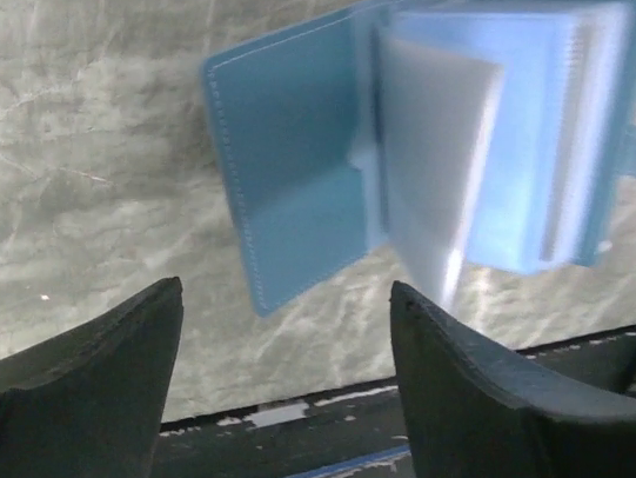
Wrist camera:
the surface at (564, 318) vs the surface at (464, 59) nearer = The surface at (464, 59).
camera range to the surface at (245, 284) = 9 inches.
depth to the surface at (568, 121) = 6 inches.
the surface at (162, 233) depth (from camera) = 7 inches.
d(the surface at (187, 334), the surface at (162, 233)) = 2 inches.
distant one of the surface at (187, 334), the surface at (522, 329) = The surface at (522, 329).
